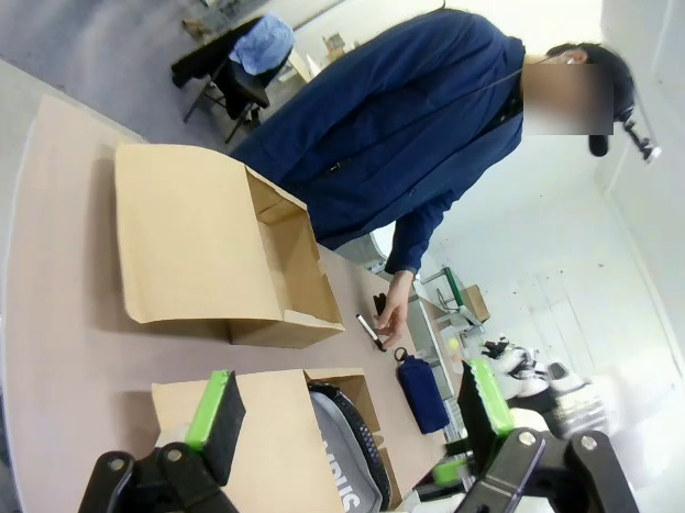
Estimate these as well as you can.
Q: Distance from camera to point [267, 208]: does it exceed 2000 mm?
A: no
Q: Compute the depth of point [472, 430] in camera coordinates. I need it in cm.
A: Close to 11.8 cm.
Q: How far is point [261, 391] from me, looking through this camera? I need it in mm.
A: Roughly 401 mm.
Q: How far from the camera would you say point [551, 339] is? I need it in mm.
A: I'd say 3053 mm.
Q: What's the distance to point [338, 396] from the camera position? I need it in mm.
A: Looks like 505 mm.
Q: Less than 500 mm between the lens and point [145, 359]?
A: yes
